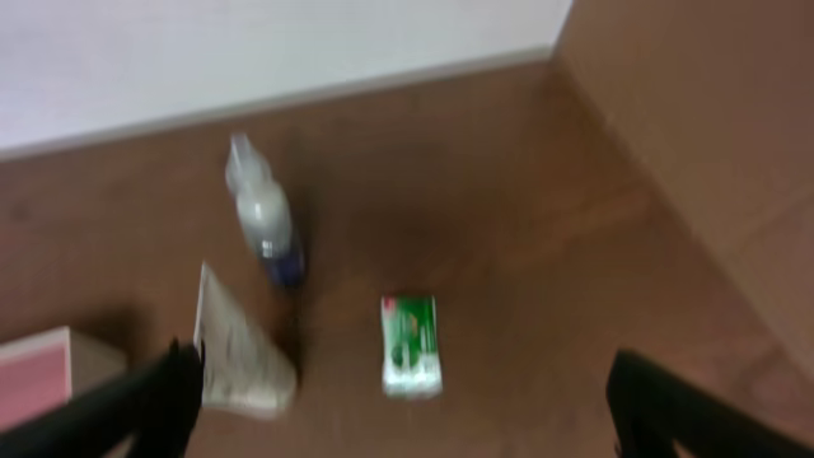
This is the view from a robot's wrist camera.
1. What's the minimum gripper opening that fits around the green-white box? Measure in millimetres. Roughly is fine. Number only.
53
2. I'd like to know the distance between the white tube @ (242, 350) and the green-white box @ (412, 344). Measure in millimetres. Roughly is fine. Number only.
180
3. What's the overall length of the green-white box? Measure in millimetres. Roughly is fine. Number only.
99
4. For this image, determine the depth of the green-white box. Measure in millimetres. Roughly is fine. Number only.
407
